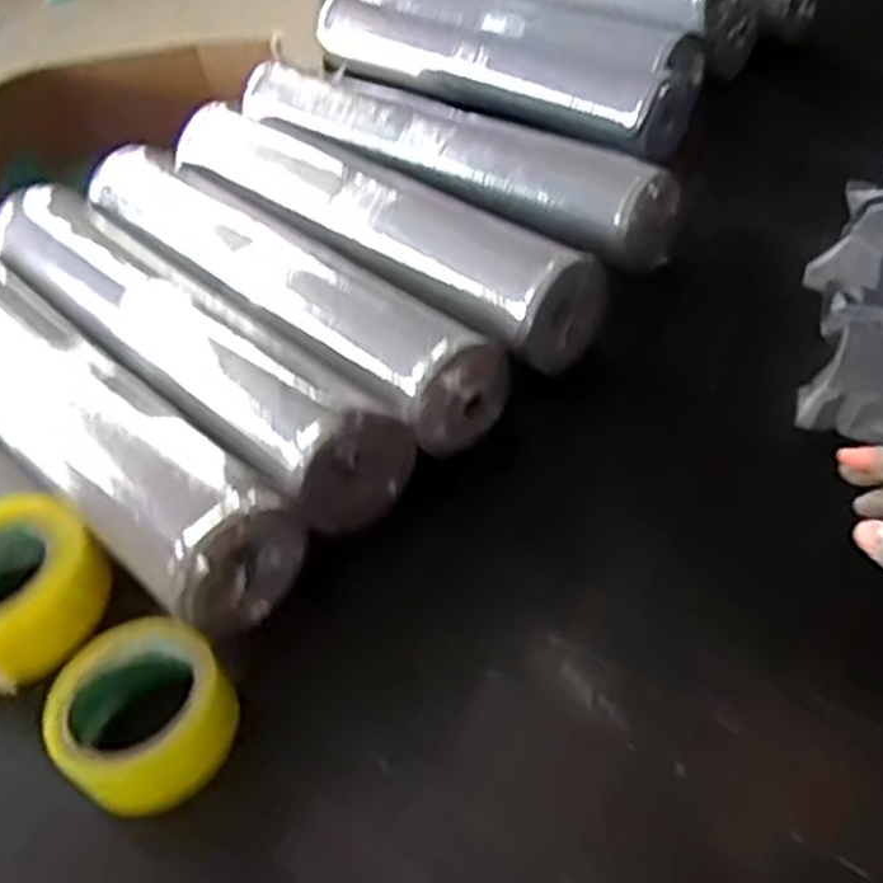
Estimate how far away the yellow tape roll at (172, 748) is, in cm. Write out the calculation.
Edges: (72, 784), (211, 646)
Real span: about 11.8 cm
Apparent span = sqrt((211 - 72)^2 + (784 - 646)^2) = 196 px
Focal length: about 960 px
Distance from the camera = focal length * real span / apparent span = 960 * 11.8 / 196 = 57.8 cm
